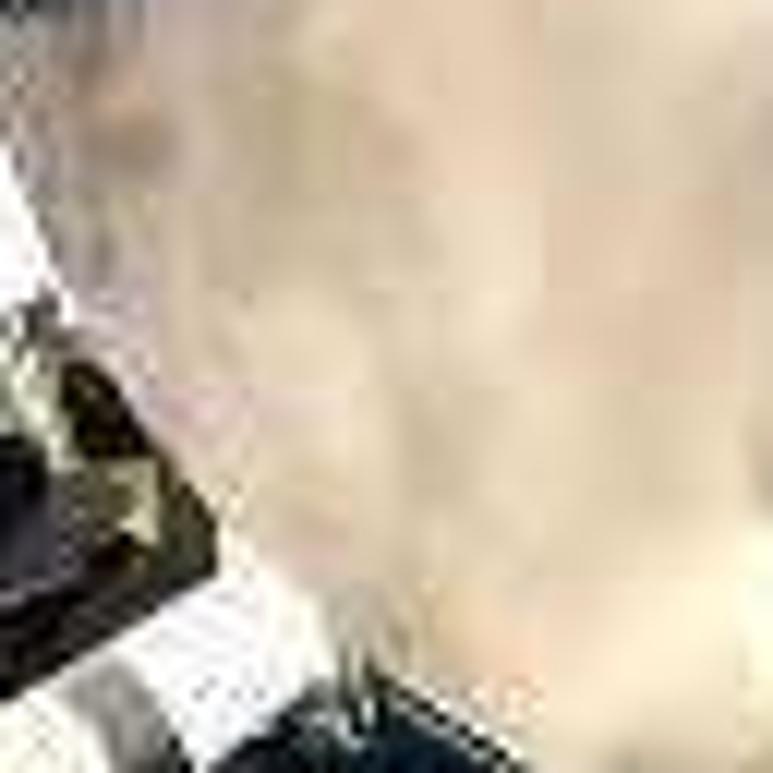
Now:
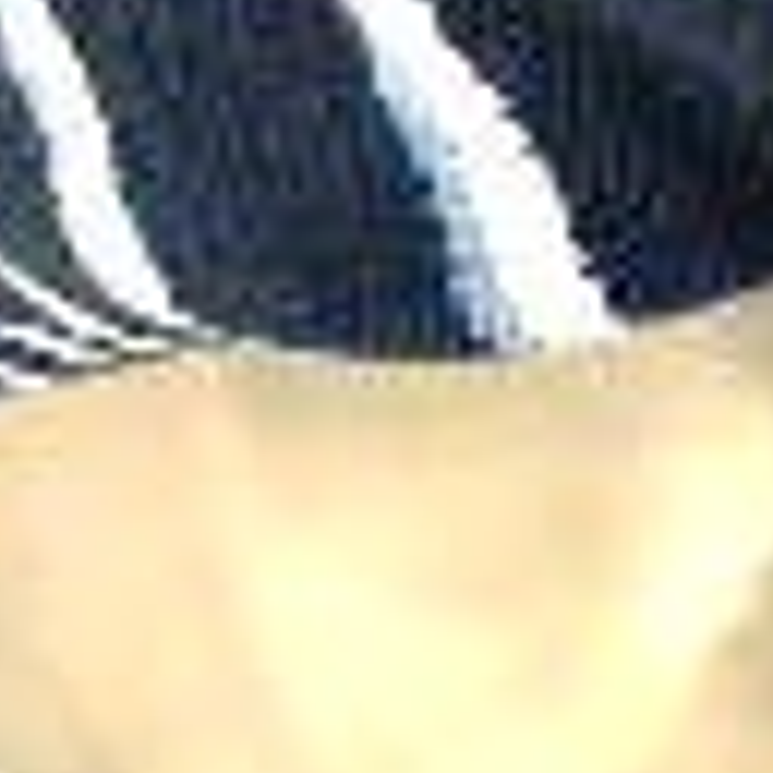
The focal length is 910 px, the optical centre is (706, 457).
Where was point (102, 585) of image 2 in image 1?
[481, 115]
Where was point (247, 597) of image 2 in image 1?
[669, 93]
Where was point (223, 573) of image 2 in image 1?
[650, 69]
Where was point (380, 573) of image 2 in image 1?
out of view
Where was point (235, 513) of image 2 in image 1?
out of view
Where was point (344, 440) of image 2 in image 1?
out of view
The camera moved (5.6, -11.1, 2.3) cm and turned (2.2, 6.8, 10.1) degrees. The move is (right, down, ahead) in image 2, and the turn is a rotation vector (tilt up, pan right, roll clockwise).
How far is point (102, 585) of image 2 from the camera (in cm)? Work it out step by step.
Match in image 1: (481, 115)
Lens distortion: too large to triangulate
Depth by eye ≈ 22.3 cm
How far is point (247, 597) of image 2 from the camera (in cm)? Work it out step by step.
Match in image 1: (669, 93)
Lens distortion: too large to triangulate
Depth by eye ≈ 19.6 cm
